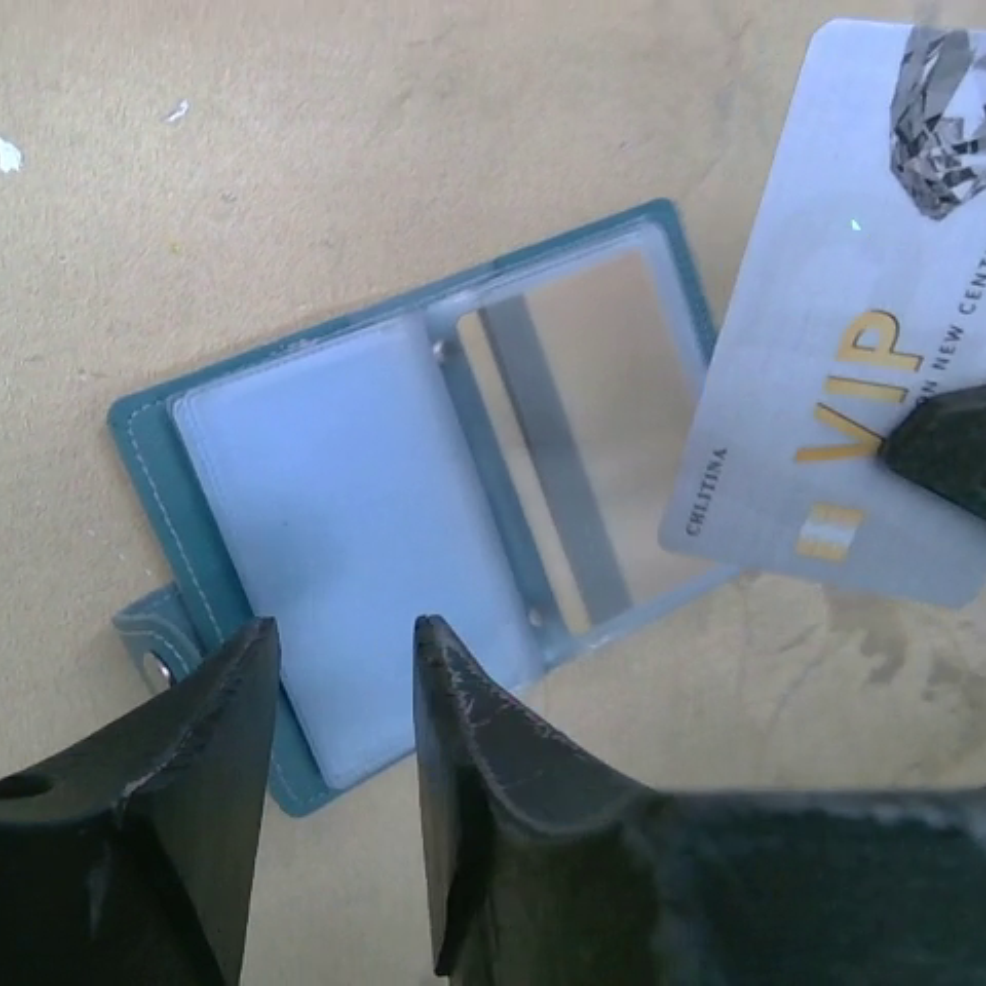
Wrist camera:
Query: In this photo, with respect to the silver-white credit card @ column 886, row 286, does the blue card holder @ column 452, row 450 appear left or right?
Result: left
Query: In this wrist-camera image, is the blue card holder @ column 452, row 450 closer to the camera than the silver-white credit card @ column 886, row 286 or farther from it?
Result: farther
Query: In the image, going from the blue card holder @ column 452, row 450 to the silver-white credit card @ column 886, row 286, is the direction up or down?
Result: up
